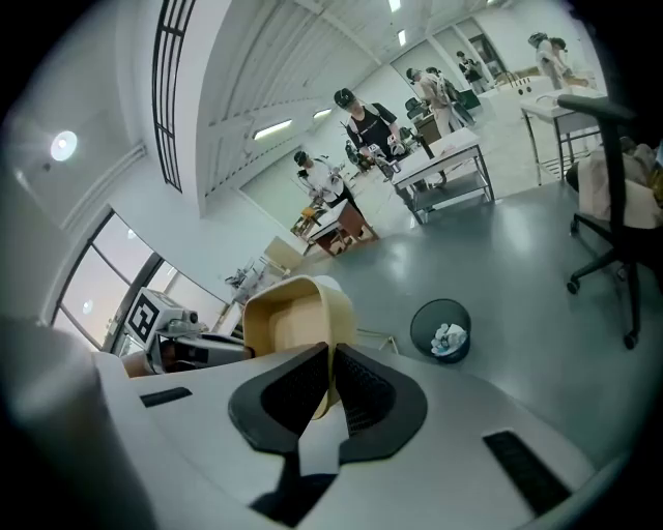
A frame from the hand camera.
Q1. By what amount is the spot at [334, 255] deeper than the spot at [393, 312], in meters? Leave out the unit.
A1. 1.26

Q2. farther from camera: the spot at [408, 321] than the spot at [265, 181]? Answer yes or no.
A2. No.

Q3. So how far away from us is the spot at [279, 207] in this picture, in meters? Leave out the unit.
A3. 4.23

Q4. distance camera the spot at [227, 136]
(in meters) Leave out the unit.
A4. 1.89

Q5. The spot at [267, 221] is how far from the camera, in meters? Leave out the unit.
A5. 3.90

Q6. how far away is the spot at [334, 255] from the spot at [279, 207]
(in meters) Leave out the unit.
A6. 2.96

